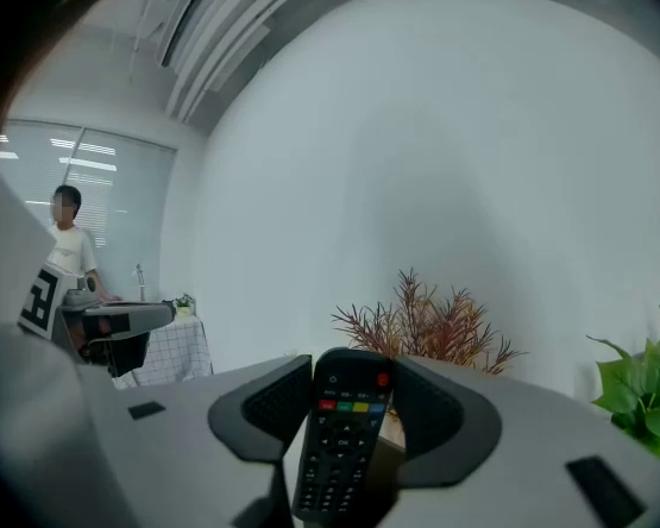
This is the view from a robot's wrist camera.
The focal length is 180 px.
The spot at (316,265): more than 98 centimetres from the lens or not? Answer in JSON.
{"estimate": false}
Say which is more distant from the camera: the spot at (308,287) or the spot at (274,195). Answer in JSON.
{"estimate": "spot at (274,195)"}
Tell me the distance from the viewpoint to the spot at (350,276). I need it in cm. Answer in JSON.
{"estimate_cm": 38.0}
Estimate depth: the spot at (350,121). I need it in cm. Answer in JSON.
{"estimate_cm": 40.4}
